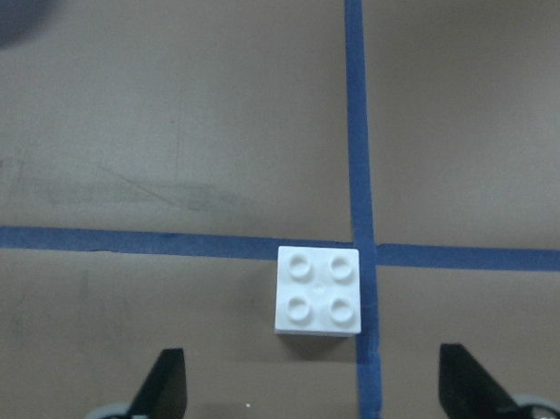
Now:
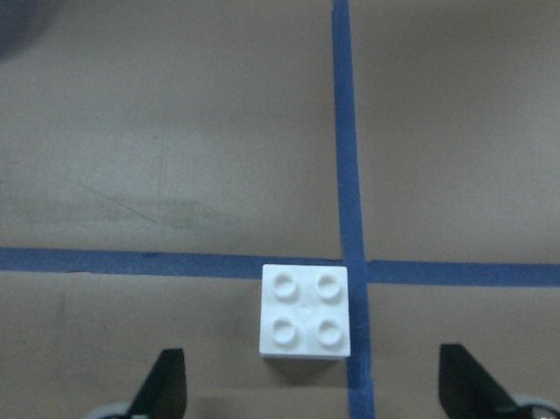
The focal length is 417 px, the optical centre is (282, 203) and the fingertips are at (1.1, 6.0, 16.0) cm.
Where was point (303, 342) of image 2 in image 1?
[316, 319]
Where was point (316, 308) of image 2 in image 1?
[329, 288]
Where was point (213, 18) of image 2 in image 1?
[226, 3]
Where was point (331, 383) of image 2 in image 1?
[341, 358]
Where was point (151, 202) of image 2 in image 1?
[169, 185]
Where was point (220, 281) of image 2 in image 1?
[236, 261]
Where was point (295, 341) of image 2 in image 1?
[309, 318]
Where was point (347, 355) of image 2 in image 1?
[358, 332]
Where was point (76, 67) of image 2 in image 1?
[91, 52]
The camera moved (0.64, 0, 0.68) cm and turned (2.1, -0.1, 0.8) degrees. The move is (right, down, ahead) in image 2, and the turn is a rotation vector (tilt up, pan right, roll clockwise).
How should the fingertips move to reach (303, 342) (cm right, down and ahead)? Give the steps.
Same point in image 1: (316, 319)
Lens distortion: small
With the camera's turn undone = (316, 319) rotated by (-2.1, 0.1, -0.8) degrees = (319, 335)
Disparity in x = 319 - 303 = 16 px
Pixels from centre = 319 - 282 = 37 px
Depth = (focal length * move right - pixels from centre * move ahead) / disparity = (417 * 0.64 - 37 * 0.68) / 16 = (266.88 - 25.16) / 16 = 241.72 / 16 = 15.1 cm
Right of the camera = (x - centre x) * depth / focal length = (303 - 282) * 15.1 / 417 = 0.8 cm
Down from the camera = (y - centre y) * depth / focal length = (342 - 203) * 15.1 / 417 = 5.0 cm
From the fingertips = (right, down, depth) - fingertips = (0.8, 5.0, 15.1) - (1.1, 6.0, 16.0) = (-0.3, -1.0, -0.9) cm
If I closed now, would that point be between the fingertips? maybe
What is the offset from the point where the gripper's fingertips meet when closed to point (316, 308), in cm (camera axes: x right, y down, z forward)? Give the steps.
Same point in image 1: (329, 288)
Lens distortion: small
With the camera's turn undone = (329, 288) rotated by (-2.1, 0.1, -0.8) degrees = (331, 303)
Disparity in x = 331 - 316 = 15 px
Pixels from centre = 331 - 282 = 49 px
Depth = (focal length * move right - pixels from centre * move ahead) / disparity = (417 * 0.64 - 49 * 0.68) / 15 = (266.88 - 33.32) / 15 = 233.56 / 15 = 15.6 cm
Right of the camera = (x - centre x) * depth / focal length = (316 - 282) * 15.6 / 417 = 1.3 cm
Down from the camera = (y - centre y) * depth / focal length = (308 - 203) * 15.6 / 417 = 3.9 cm
From the fingertips = (right, down, depth) - fingertips = (1.3, 3.9, 15.6) - (1.1, 6.0, 16.0) = (0.2, -2.1, -0.4) cm
If I closed now, would that point be between the fingertips? no
